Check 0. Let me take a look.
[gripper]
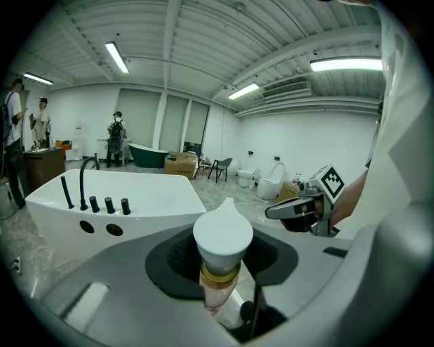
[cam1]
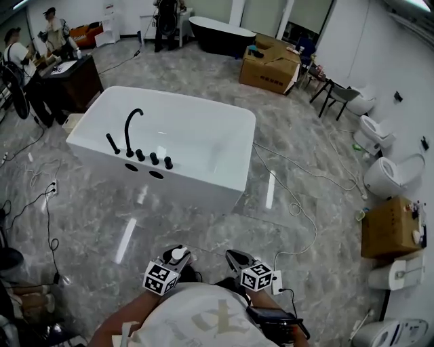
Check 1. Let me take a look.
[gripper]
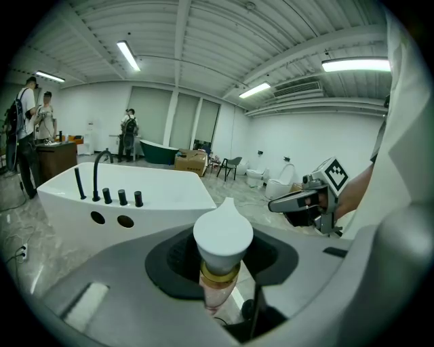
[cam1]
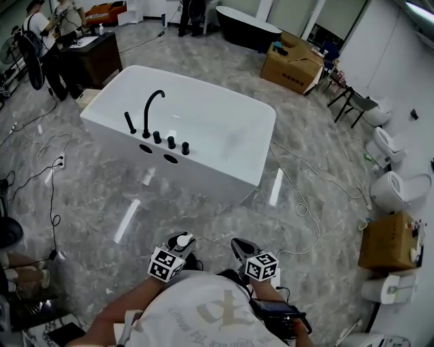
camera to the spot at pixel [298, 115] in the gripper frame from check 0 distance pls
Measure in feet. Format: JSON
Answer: {"result_ft": 7.2}
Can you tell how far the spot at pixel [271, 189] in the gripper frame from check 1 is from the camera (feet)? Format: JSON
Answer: {"result_ft": 7.7}
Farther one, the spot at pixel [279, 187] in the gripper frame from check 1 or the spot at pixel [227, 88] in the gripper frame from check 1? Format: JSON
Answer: {"result": "spot at pixel [227, 88] in the gripper frame from check 1"}
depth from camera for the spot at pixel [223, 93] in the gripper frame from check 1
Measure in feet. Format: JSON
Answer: {"result_ft": 10.9}
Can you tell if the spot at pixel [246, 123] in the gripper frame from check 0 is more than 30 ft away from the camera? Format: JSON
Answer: {"result": false}
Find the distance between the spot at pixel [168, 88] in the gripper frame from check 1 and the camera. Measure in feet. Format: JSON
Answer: {"result_ft": 9.5}
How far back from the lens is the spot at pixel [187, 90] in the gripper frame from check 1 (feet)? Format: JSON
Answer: {"result_ft": 10.4}
